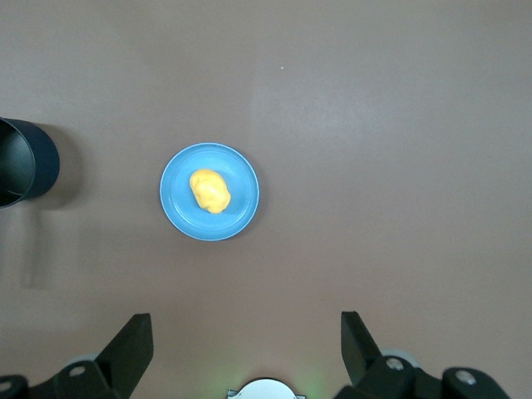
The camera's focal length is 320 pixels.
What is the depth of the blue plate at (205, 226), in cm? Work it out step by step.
Actual size: about 20.0 cm
Opposite edges: (160, 192), (258, 192)
Size in pixels = 258 - 160 = 98 px
Distance from the camera = focal length * actual size / size in pixels = 320 * 20.0 / 98 = 65.3 cm
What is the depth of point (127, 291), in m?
0.705
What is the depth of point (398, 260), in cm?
69.3
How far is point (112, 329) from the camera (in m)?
0.718
